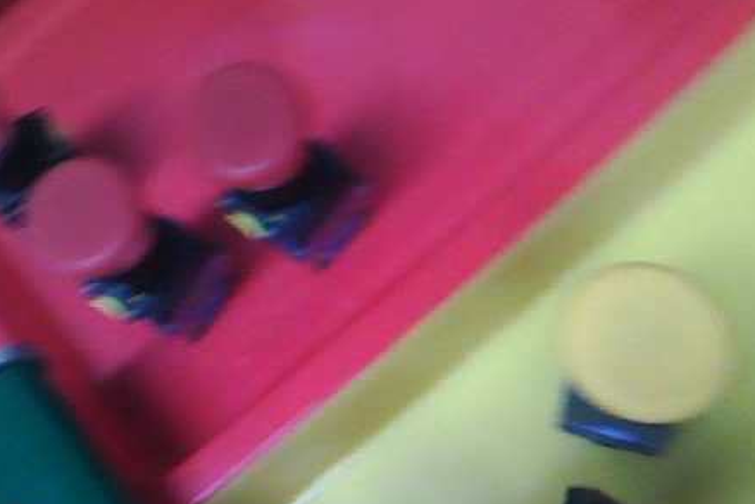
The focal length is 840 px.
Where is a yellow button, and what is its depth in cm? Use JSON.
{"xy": [647, 351], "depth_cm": 19.6}
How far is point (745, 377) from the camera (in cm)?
25.7
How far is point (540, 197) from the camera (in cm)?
25.7
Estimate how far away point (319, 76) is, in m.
0.317
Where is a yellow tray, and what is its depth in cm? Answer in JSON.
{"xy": [440, 446], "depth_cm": 26.9}
